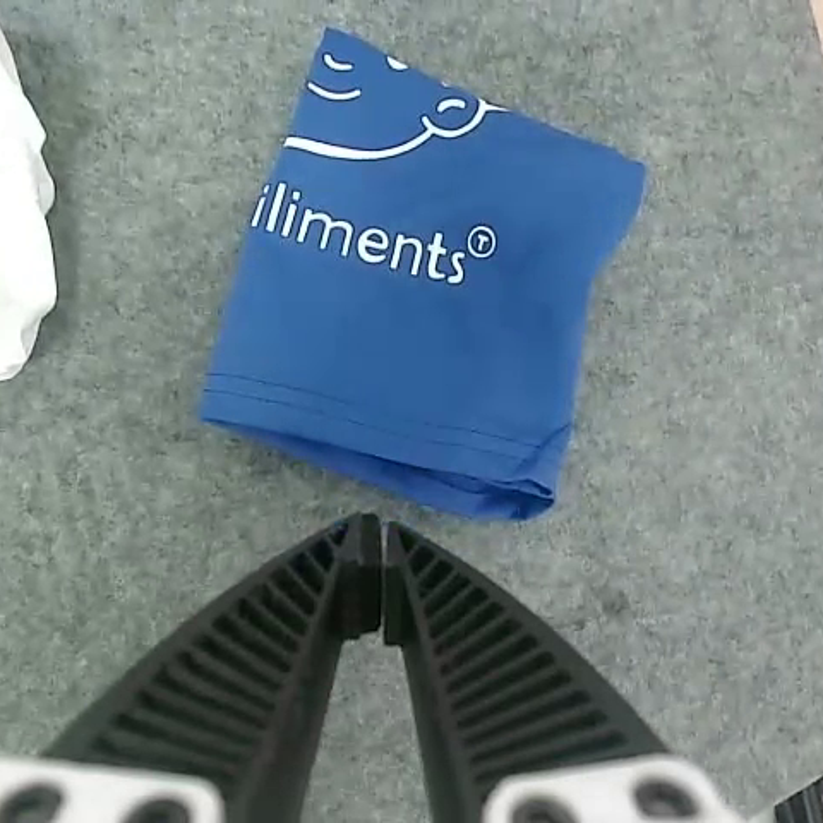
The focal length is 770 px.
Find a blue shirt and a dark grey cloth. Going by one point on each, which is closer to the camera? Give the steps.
Blue shirt: pixel (434, 230), depth: about 29.0 cm
Dark grey cloth: pixel (738, 552), depth: about 34.1 cm
Comparison: 29.0 < 34.1
Closer to the camera: blue shirt
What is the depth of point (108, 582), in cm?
27.5
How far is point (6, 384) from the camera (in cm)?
27.1
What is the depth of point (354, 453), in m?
0.278
